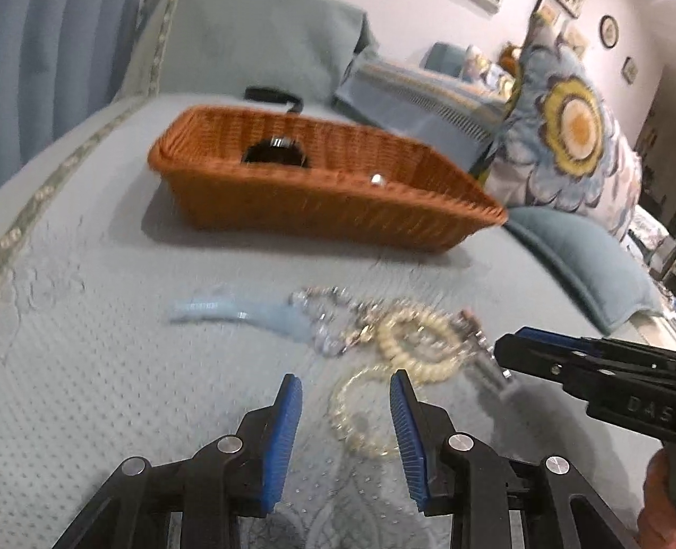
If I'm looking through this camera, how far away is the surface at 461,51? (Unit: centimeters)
Estimated at 112.0 cm.

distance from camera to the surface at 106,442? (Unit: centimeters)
Close to 9.7 cm.

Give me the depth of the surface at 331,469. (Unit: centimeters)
It's roughly 12.0 cm from the lens.

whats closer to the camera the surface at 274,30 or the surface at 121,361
The surface at 121,361 is nearer the lens.

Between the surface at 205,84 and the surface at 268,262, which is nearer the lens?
The surface at 268,262 is closer.

